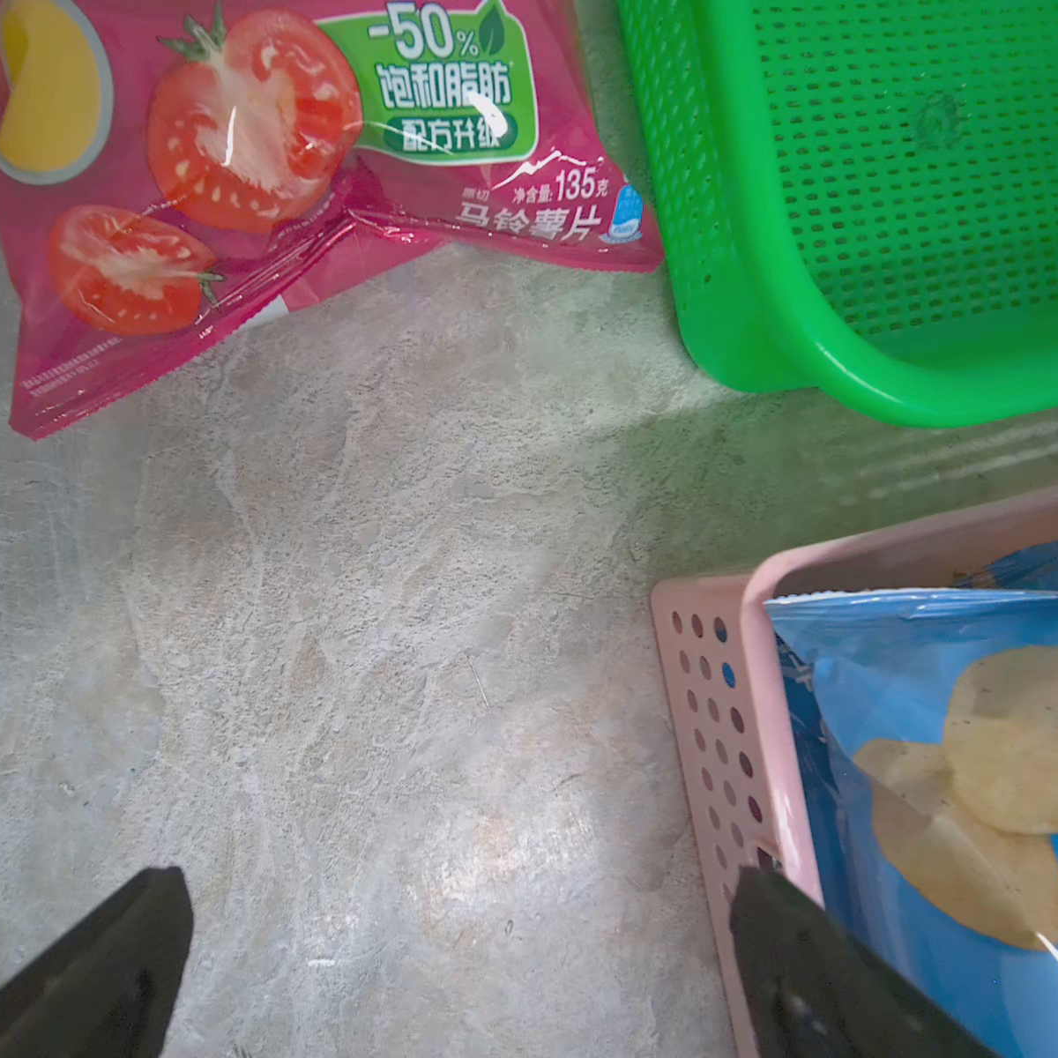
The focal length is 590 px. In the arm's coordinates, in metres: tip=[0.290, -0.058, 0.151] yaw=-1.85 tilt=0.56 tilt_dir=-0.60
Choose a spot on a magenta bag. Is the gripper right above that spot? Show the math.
Magenta bag: pixel (225, 167)
Spot straight below the gripper: (395, 711)
Error right in the image ~ -0.050 m
Error up in the image ~ 0.143 m
Image right, in the arm's axes = (cos(yaw), sin(yaw)) = (cos(-1.85), sin(-1.85)) = (-0.276, -0.961)
Image up, in the arm's axes = (-sin(yaw), cos(yaw)) = (0.961, -0.276)
Move = error right * image right + error up * image up = -0.050 * (-0.276, -0.961) + 0.143 * (0.961, -0.276) = (0.151, 0.009) m
Target = tip + move = (0.290, -0.058) + (0.151, 0.009) = (0.441, -0.049) m
Length of the move = sqrt(0.151**2 + 0.009**2) = 0.151 m
Lined up (within 0.02 m)? 0.151 >= 0.02, so no
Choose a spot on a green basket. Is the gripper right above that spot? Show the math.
Green basket: pixel (1001, 207)
Spot straight below the gripper: (395, 711)
Error right in the image ~ 0.296 m
Error up in the image ~ 0.221 m
Image right, in the arm's axes = (cos(yaw), sin(yaw)) = (cos(-1.85), sin(-1.85)) = (-0.276, -0.961)
Image up, in the arm's axes = (-sin(yaw), cos(yaw)) = (0.961, -0.276)
Move = error right * image right + error up * image up = 0.296 * (-0.276, -0.961) + 0.221 * (0.961, -0.276) = (0.131, -0.345) m
Target = tip + move = (0.290, -0.058) + (0.131, -0.345) = (0.421, -0.403) m
Length of the move = sqrt(0.131**2 + (-0.345)**2) = 0.369 m
Lined up (within 0.02 m)? 0.369 >= 0.02, so no
